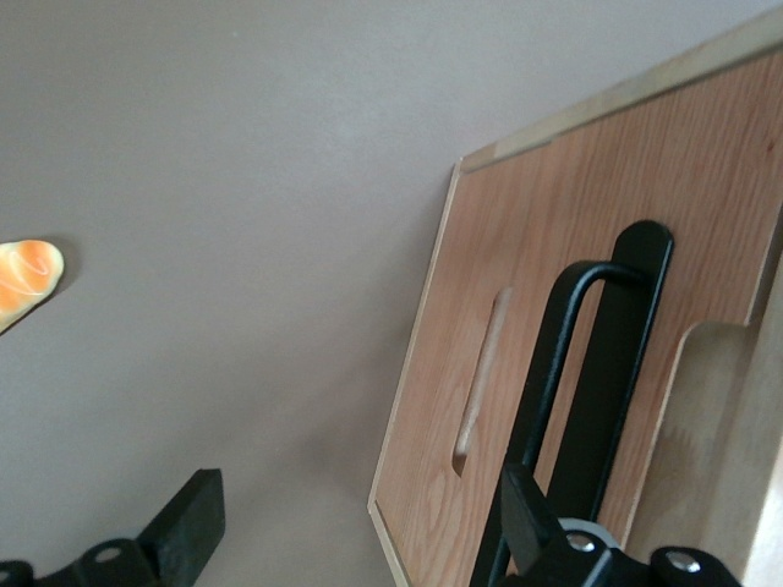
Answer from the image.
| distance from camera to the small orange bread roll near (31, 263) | 32.8cm. |
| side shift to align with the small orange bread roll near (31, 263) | 24.0cm left. |
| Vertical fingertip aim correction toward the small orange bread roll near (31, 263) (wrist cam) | Up. |
